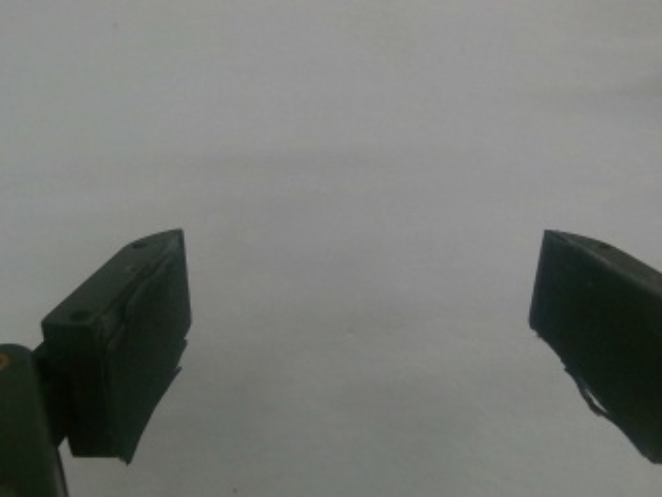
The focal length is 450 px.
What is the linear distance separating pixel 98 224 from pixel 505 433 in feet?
0.45

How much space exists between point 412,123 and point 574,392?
4.40 inches

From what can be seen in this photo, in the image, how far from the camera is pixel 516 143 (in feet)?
0.60

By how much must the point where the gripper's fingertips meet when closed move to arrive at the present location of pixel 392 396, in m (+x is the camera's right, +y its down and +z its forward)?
(0.011, 0.034, 0.011)

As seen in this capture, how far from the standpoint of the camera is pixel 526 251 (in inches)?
6.13

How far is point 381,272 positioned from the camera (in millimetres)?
144

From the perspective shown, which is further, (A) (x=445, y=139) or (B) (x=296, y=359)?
(A) (x=445, y=139)

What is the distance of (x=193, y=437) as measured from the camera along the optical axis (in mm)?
112

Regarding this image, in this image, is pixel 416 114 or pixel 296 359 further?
pixel 416 114

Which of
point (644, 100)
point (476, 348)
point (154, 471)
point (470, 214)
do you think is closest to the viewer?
point (154, 471)

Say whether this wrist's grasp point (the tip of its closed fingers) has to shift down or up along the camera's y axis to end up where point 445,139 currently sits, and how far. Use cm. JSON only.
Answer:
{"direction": "up", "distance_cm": 5.0}

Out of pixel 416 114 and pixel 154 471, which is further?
pixel 416 114

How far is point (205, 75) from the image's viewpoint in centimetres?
18.3

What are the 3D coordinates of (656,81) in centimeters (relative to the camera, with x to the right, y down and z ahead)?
(15.6, -8.0, 21.9)

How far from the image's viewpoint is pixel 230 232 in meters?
0.14

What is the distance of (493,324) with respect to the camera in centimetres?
13.9

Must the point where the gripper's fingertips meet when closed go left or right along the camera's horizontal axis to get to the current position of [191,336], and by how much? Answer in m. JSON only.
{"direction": "left", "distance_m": 0.046}

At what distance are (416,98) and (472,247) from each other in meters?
0.07

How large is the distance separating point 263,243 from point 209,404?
0.170ft

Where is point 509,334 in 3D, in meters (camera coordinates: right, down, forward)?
(0.054, 0.026, 0.138)

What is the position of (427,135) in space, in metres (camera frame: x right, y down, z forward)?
(0.038, -0.045, 0.180)

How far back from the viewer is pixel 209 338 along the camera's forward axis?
126mm

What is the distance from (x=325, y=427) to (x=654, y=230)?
0.14 m

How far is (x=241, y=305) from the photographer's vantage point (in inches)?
5.21

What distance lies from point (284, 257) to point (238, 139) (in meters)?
0.05

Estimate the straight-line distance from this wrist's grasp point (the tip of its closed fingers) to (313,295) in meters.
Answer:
0.03

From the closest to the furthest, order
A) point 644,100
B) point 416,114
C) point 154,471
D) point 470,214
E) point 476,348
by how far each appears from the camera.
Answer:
1. point 154,471
2. point 476,348
3. point 470,214
4. point 416,114
5. point 644,100
